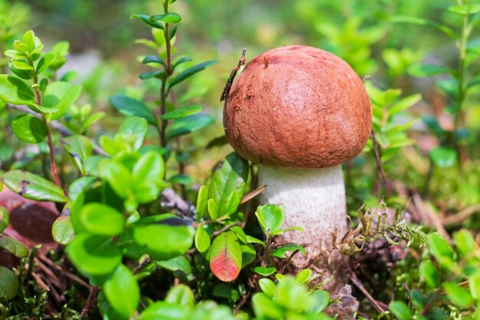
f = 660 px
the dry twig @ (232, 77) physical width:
2 millimeters
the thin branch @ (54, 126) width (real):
4 millimeters
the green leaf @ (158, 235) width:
13 millimeters
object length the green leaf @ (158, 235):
21 millimeters
